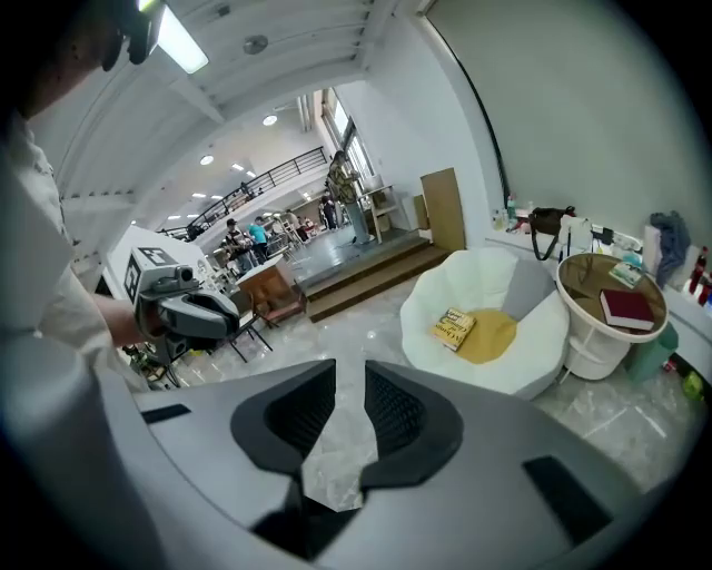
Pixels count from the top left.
which farther the surface at (504,297) vs the surface at (428,164) = The surface at (428,164)
the yellow book camera distance = 0.8 m
camera depth of the surface at (298,333) = 1.8 m
